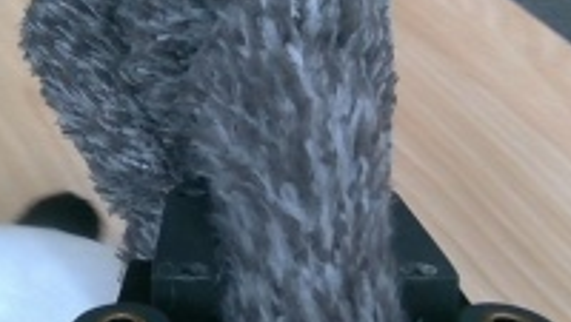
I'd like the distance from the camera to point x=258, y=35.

3.4 inches.

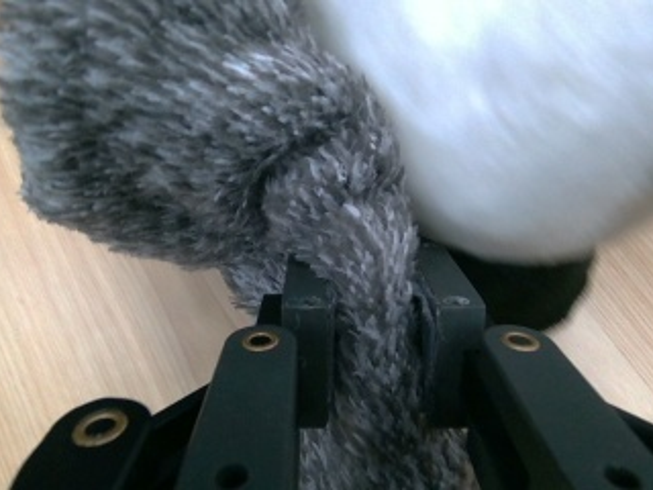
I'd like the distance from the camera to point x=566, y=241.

4.3 inches.

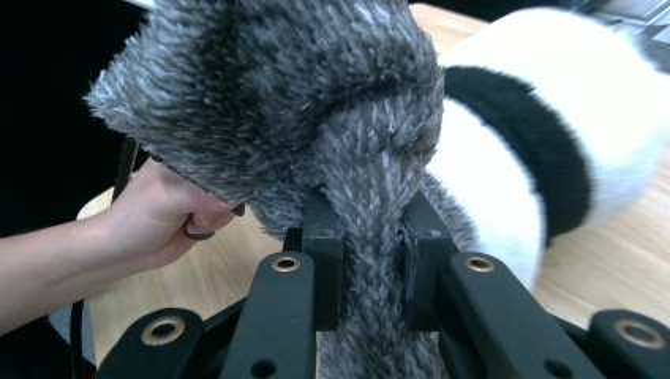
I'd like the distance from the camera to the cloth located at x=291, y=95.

3.2 inches.

